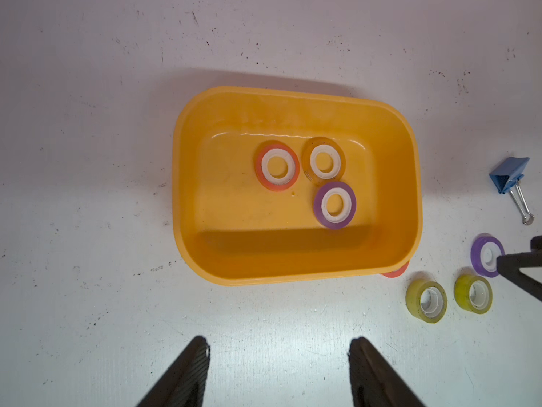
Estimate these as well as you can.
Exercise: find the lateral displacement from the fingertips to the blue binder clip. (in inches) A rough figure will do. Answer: right by 13 inches
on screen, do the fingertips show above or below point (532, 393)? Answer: above
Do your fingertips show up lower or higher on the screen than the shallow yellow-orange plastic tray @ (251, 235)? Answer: lower
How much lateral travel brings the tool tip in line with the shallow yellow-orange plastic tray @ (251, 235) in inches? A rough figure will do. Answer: left by 1 inch
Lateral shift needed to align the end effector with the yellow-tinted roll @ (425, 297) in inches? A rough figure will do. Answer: right by 8 inches
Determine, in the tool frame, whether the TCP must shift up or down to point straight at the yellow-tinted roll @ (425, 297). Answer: down
